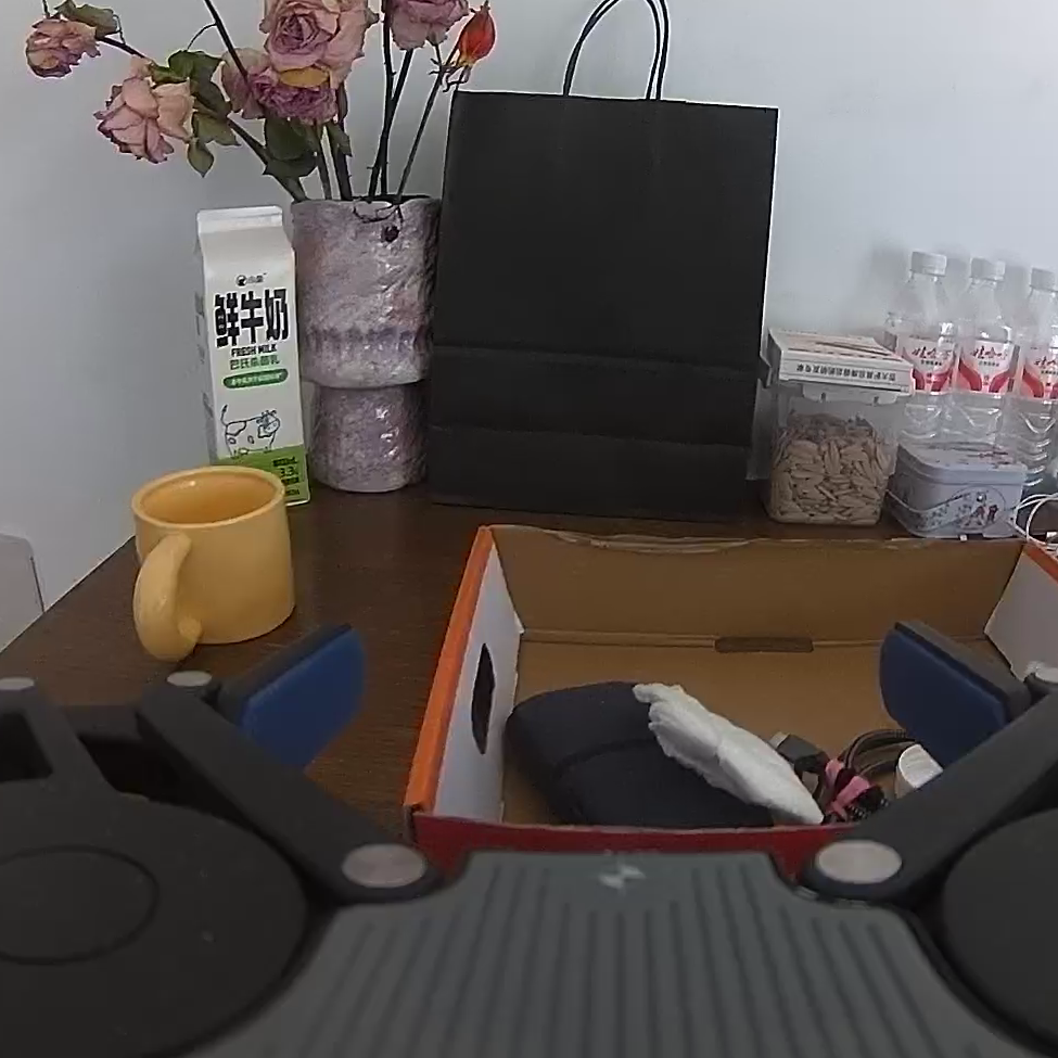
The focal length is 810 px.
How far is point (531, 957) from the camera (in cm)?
4.8
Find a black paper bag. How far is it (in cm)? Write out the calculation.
Position in the image: (601, 304)
Endpoints: (441, 237), (765, 262)
Size in the image = sqrt((765 - 441)**2 + (262 - 237)**2) = 325 px
Actual size ~ 24.7 cm
Depth = focal length * actual size / size in the image = 810 * 24.7 / 325 = 61.6 cm
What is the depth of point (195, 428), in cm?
74.9
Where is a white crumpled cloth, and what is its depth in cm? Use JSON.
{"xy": [721, 749], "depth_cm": 27.0}
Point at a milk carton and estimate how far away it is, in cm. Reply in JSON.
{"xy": [249, 347], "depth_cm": 56.1}
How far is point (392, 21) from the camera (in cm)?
49.0
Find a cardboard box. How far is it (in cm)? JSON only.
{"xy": [742, 608], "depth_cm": 45.6}
